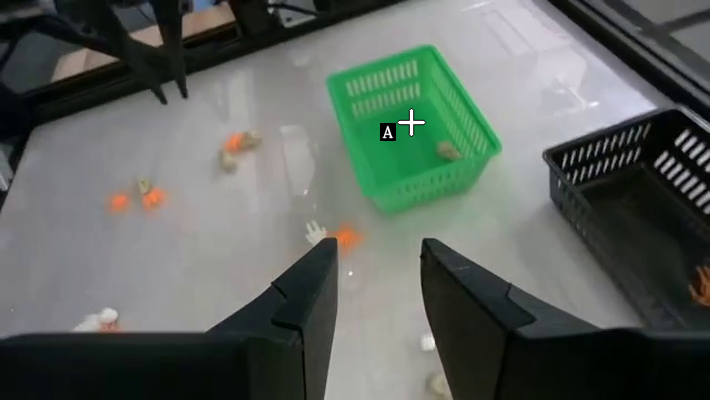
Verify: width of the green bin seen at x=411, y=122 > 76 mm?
Yes.
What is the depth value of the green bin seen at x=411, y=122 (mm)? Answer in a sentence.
The camera is 381 mm from the green bin seen at x=411, y=122.
